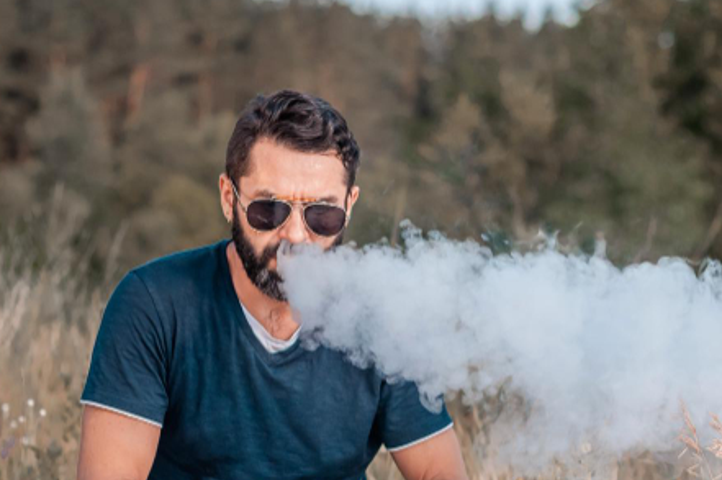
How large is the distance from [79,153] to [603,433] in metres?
42.2

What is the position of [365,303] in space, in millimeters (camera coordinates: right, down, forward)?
(14, 164, 3262)

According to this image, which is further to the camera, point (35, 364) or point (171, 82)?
point (171, 82)

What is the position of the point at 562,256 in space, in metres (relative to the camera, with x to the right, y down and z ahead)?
(0.54, 0.04, 3.35)

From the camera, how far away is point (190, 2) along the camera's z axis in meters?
56.3

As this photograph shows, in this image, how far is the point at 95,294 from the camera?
7969 millimetres

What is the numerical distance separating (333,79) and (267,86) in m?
3.41

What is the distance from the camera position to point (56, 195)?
346 inches

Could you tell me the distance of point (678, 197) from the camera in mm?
23228

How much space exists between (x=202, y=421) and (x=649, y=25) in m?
23.6

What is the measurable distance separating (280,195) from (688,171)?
21.6 meters

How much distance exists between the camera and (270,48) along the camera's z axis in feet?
178

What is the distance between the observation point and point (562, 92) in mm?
23567

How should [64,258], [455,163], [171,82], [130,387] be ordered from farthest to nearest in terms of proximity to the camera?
1. [171,82]
2. [455,163]
3. [64,258]
4. [130,387]

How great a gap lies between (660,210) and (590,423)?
60.1 feet

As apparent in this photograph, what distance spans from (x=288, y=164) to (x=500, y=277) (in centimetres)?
68

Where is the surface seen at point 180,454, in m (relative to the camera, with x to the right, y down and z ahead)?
(-0.49, 0.59, 3.55)

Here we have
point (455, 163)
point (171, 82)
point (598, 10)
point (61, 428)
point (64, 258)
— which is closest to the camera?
point (61, 428)

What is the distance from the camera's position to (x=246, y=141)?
138 inches

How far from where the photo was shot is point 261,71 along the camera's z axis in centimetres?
5435

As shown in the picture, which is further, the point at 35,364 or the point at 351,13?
the point at 351,13

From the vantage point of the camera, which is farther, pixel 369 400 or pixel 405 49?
pixel 405 49

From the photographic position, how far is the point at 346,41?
2260 inches
